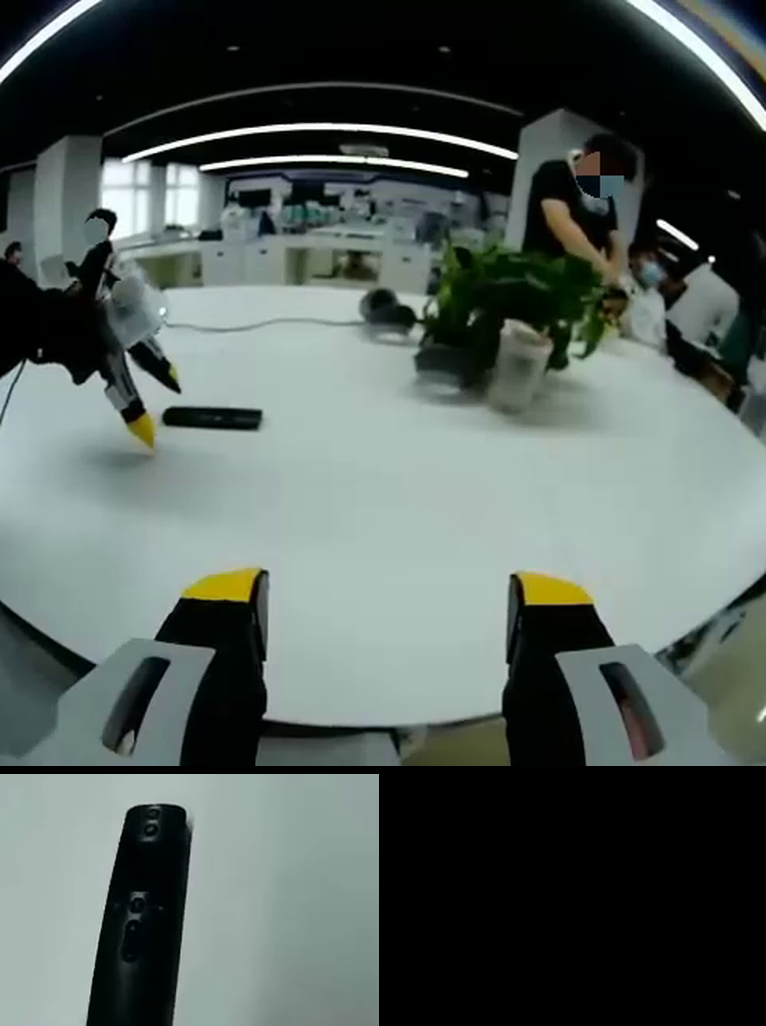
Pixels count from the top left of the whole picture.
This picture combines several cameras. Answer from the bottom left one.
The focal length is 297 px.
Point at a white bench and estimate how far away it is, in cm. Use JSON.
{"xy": [339, 811], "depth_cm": 18.0}
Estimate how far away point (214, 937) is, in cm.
15.6
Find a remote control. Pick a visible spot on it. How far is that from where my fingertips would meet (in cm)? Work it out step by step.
Where the fingertips would meet: pixel (165, 1001), depth: about 12.4 cm
Remote control: pixel (140, 942), depth: about 14.6 cm
Forward = object depth - fingertip depth = 14.6 - 12.4 = 2.2 cm
Right of the fingertips: about -1.3 cm
Down from the fingertips: about -2.2 cm
Total distance = sqrt(forward^2 + right^2 + down^2) = sqrt(2.2^2 + (-1.3)^2 + (-2.2)^2) = 3.4 cm
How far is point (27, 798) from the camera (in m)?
0.215
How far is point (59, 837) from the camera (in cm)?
19.4
